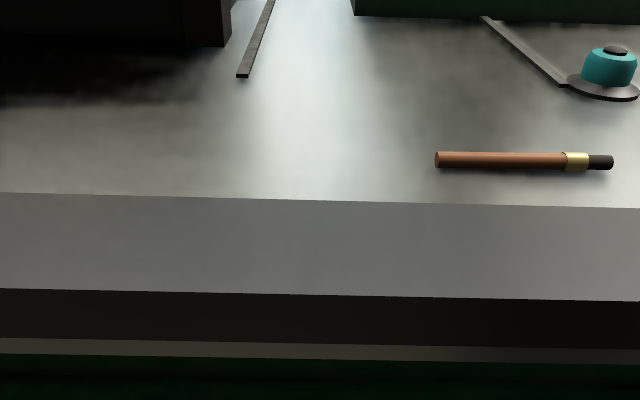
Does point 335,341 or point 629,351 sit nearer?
point 335,341

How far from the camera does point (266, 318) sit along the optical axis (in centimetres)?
26.3

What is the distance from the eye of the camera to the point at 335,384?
0.615 meters

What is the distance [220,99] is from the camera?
570 millimetres

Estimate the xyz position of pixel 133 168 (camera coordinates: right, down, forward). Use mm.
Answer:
(-171, -29, 431)

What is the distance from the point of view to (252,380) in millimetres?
616

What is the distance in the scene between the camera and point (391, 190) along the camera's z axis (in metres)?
0.414

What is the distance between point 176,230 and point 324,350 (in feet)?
0.479

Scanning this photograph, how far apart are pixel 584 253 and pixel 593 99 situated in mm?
409

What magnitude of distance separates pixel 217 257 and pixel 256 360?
36.6 cm

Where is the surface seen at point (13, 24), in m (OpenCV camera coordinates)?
(-0.495, -0.283, 0.761)

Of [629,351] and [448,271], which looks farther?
[629,351]

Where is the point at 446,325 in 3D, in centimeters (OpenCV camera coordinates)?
(7.1, 7.1, 26.6)

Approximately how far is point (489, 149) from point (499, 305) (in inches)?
10.38

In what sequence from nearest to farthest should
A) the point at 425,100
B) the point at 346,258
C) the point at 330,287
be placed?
the point at 330,287
the point at 346,258
the point at 425,100

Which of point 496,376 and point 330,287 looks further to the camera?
point 496,376

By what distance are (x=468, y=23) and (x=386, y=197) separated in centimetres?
66.7

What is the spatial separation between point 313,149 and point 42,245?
0.859 ft

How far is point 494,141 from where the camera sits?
0.500 metres

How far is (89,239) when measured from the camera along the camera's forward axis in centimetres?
28.4

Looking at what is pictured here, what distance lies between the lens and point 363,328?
0.877 ft

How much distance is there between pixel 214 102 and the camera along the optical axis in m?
0.562

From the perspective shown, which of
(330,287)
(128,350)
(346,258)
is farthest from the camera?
(128,350)
